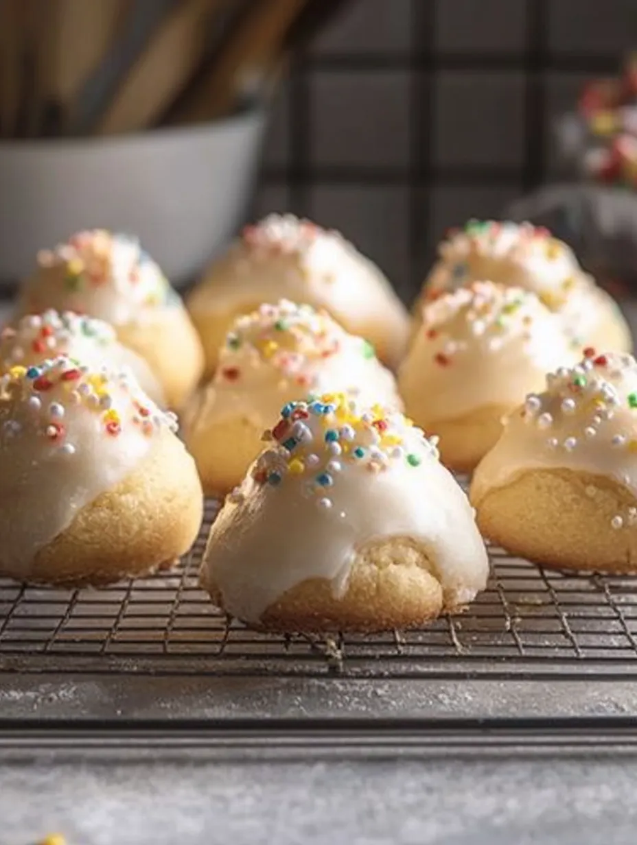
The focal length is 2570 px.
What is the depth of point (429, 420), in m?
0.515
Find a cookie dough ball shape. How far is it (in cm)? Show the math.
Location: (343, 527)
Edge pixels: (209, 539), (473, 516)
Size in the image = √((473 - 209)² + (539 - 516)²) = 265 px
True size ≈ 4.4 cm
Depth = focal length × true size / size in the image = 2570 × 4.4 / 265 = 42.7 cm
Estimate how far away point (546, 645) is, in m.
0.422
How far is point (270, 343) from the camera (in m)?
0.502
